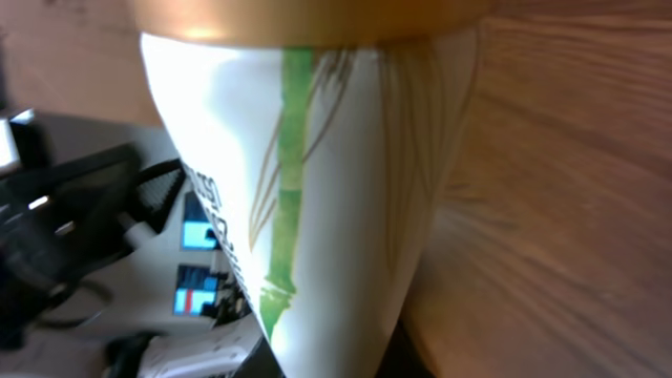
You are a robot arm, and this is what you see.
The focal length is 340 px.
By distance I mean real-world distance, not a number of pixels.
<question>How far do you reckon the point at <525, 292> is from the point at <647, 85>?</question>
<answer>0.166m</answer>
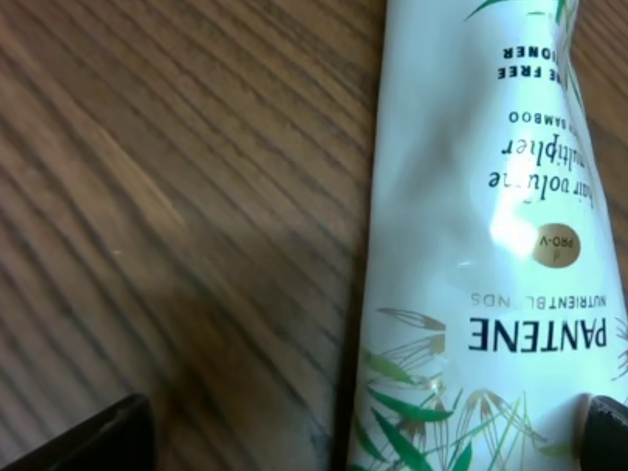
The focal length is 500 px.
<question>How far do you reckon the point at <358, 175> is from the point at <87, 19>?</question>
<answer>0.076m</answer>
